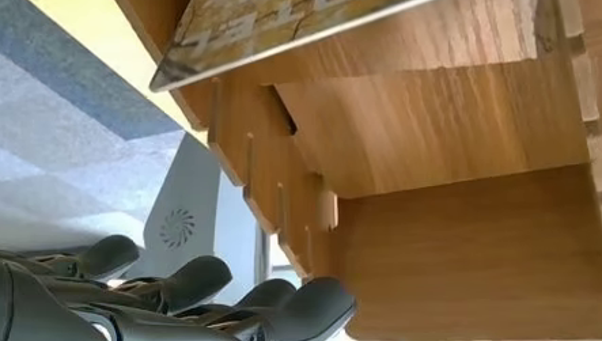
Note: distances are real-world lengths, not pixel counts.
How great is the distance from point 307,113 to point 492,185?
2.92 inches

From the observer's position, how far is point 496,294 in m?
0.217

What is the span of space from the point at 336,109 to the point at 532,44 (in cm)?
7.4

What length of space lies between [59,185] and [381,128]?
234.8 centimetres

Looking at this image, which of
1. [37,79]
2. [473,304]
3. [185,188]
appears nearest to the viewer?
[473,304]

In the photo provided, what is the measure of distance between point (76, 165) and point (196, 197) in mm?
1063

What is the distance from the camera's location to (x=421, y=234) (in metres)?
0.237

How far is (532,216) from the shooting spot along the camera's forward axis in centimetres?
22.4

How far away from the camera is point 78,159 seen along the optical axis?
2.134 metres

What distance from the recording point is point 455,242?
0.230m

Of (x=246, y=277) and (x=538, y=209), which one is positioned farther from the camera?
(x=246, y=277)

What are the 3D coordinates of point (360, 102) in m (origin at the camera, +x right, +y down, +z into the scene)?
(0.020, -0.025, 0.217)

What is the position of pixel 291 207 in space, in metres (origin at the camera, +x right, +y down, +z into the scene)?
(-0.004, 0.014, 0.222)

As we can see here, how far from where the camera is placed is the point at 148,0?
0.499 feet

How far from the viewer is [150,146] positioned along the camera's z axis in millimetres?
2051

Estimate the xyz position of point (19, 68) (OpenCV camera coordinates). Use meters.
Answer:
(-0.823, -0.300, 1.596)

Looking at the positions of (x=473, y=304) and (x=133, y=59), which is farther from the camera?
(x=133, y=59)

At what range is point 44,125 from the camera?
188.9 cm

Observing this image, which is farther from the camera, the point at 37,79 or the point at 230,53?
the point at 37,79

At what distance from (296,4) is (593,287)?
0.157 metres

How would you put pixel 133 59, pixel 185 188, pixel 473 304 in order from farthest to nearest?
pixel 185 188
pixel 133 59
pixel 473 304

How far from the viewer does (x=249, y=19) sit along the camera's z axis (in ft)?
0.325

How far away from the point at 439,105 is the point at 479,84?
0.015 m
